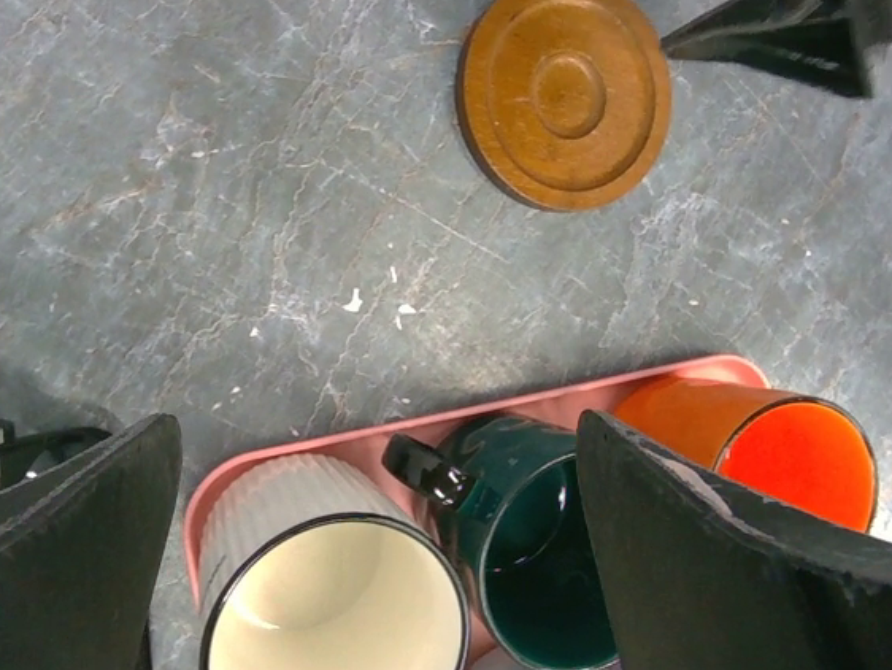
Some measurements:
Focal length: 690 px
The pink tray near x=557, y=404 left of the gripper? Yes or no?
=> No
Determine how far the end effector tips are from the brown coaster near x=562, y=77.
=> 24.3 cm
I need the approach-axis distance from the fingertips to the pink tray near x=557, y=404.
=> 11.1 cm
